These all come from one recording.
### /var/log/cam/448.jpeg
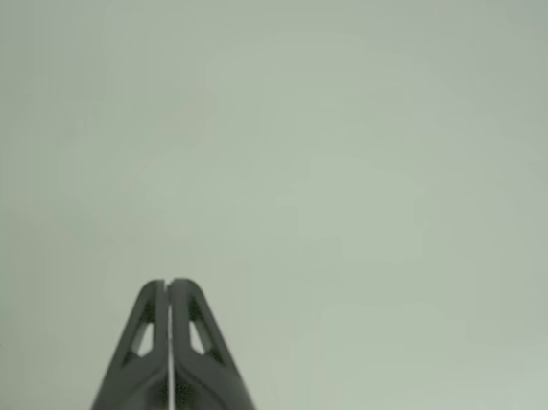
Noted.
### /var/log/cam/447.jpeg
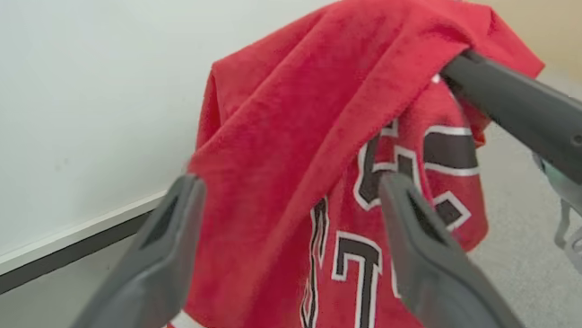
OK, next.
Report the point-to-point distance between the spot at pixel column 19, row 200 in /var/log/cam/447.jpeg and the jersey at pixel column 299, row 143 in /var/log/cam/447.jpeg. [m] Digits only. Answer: 0.610
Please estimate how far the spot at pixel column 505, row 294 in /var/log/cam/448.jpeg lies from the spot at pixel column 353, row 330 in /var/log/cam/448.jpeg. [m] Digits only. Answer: 0.237
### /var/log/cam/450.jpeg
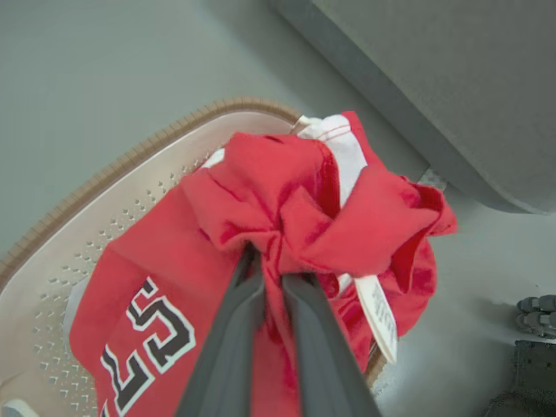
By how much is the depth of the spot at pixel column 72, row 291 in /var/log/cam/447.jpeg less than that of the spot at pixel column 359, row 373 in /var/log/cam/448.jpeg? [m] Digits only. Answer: 0.117
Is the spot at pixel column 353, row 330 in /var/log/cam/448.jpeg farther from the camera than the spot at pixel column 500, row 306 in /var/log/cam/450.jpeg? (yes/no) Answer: yes
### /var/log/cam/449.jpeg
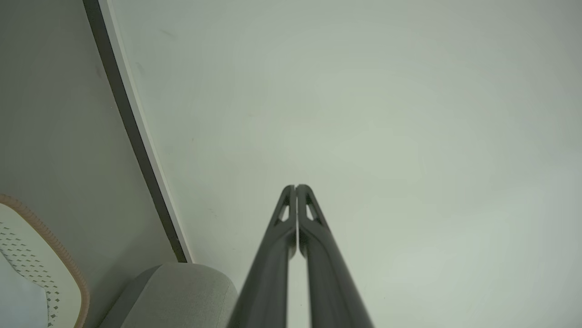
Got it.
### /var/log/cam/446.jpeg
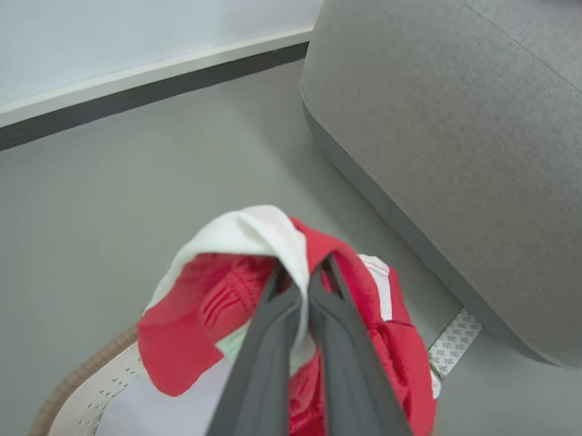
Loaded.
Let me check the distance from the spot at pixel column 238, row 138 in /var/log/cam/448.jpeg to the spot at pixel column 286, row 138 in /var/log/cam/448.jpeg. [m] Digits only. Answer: 0.063
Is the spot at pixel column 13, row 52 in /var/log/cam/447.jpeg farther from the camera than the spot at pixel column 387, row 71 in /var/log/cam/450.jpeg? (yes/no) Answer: yes
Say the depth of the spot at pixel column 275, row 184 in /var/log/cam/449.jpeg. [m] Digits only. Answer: 0.731
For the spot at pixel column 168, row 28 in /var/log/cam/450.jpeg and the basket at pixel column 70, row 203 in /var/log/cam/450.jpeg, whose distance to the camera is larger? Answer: spot at pixel column 168, row 28 in /var/log/cam/450.jpeg
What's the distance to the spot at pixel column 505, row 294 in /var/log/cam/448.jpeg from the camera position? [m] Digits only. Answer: 0.821
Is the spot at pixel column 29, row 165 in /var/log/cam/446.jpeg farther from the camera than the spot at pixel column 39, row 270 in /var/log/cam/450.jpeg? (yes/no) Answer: yes
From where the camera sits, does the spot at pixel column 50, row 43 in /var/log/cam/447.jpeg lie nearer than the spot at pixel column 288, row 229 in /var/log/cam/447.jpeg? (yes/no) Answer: no
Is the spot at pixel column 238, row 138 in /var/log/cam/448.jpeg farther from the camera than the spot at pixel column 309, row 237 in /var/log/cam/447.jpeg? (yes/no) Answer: yes
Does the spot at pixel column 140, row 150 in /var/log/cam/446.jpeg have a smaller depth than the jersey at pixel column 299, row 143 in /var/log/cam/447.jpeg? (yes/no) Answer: no
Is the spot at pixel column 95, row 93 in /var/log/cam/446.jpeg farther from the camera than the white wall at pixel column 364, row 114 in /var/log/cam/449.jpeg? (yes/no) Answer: no
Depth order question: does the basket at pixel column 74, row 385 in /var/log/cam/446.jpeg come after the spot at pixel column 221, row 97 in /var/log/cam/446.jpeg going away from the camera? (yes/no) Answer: no
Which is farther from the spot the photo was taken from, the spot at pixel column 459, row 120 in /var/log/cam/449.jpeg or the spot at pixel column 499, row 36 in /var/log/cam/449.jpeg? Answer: spot at pixel column 459, row 120 in /var/log/cam/449.jpeg
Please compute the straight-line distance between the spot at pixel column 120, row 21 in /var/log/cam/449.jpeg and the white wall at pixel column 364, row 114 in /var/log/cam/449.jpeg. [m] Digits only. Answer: 0.659
